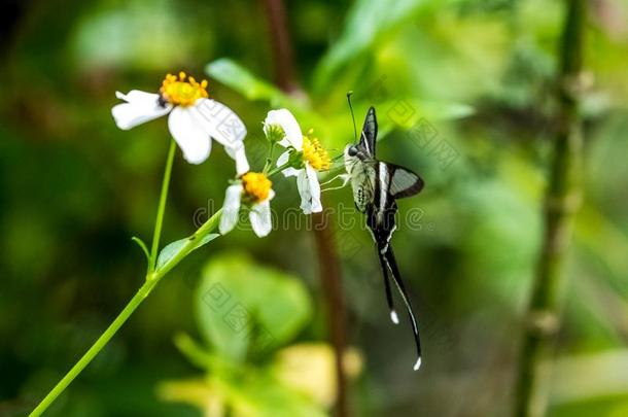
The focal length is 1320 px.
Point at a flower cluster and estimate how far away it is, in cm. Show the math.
Position in the image: (231, 134)
Opposite edges: (117, 93), (319, 198)
Size in the image = sqrt((319 - 117)^2 + (198 - 93)^2) = 228 px
True size: about 4.5 cm
Distance = focal length * true size / size in the image = 1320 * 4.5 / 228 = 26.1 cm
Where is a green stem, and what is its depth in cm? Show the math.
Position in the image: (162, 206)
Opposite edges: (150, 271), (173, 139)
Size in the image = sqrt((173 - 150)^2 + (271 - 139)^2) = 134 px
True size: about 2.7 cm
Distance = focal length * true size / size in the image = 1320 * 2.7 / 134 = 26.6 cm
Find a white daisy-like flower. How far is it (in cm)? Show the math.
Position in the image: (186, 118)
Opposite edges: (116, 92), (243, 141)
Size in the image = sqrt((243 - 116)^2 + (141 - 92)^2) = 136 px
True size: about 2.7 cm
Distance = focal length * true size / size in the image = 1320 * 2.7 / 136 = 26.2 cm
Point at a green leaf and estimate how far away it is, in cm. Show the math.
Position in the image: (248, 306)
Opposite edges: (196, 298), (309, 316)
Size in the image = sqrt((309 - 196)^2 + (316 - 298)^2) = 114 px
True size: about 3.8 cm
Distance = focal length * true size / size in the image = 1320 * 3.8 / 114 = 44.0 cm
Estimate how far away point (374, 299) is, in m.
0.584
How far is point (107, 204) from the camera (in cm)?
50.3
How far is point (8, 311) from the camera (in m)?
0.475
